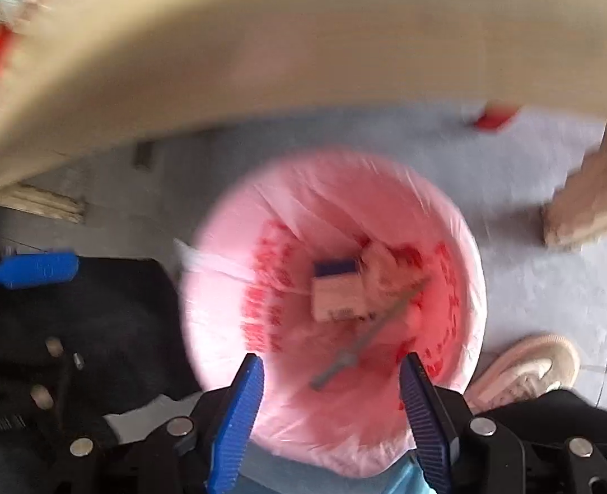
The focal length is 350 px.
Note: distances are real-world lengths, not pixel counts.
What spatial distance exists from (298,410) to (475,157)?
0.45 m

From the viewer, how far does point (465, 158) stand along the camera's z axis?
0.49 meters

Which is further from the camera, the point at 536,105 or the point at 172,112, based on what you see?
the point at 172,112

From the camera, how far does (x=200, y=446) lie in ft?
0.23

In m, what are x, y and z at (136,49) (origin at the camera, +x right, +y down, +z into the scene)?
(-0.075, -0.088, 0.121)

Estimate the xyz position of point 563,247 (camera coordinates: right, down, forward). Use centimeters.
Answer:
(36.9, -0.7, 39.0)

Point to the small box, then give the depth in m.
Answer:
[335, 292], 0.417 m

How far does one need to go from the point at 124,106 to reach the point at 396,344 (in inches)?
16.24

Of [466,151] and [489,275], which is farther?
[466,151]

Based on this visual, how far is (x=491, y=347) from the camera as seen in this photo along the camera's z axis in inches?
16.92

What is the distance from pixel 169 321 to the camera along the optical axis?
40.5 cm

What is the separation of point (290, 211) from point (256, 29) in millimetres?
244

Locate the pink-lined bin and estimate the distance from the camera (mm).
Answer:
[223,255], 337 mm

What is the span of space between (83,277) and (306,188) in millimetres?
263

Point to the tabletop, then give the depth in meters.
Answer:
(335, 26), 0.104 meters

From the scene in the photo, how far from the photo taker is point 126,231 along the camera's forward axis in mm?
799

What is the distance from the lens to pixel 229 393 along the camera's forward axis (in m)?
0.09

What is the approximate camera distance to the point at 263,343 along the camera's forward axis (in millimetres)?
383

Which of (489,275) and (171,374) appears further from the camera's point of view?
(489,275)

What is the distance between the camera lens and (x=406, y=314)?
434 millimetres
